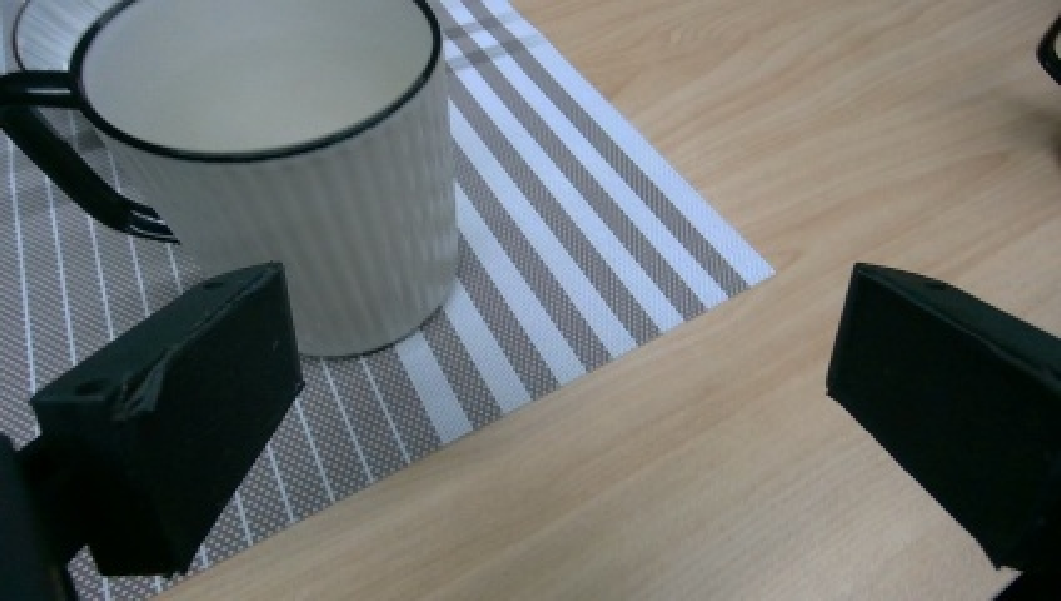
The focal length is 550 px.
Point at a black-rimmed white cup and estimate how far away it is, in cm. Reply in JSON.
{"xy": [341, 146], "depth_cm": 12.7}
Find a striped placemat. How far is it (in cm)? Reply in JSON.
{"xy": [601, 256], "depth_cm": 22.7}
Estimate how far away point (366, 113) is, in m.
0.13
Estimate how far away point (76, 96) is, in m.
0.13
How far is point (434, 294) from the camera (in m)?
0.20
